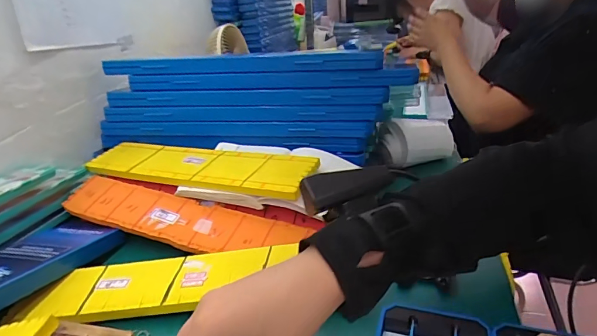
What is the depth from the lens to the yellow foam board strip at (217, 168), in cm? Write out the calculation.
Opposite edges: (97, 156), (303, 178)
Physical size across the view ≈ 29.2 cm
Size in the image = √((303 − 97)² + (178 − 156)²) = 207 px
Focal length ≈ 390 px
Depth = focal length × physical size ÷ size in the image = 390 × 29.2 ÷ 207 = 55.0 cm
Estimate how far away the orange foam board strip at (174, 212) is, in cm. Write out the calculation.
Opposite edges: (76, 189), (297, 242)
Physical size across the view ≈ 28.9 cm
Size in the image = √((297 − 76)² + (242 − 189)²) = 227 px
Depth = focal length × physical size ÷ size in the image = 390 × 28.9 ÷ 227 = 49.7 cm
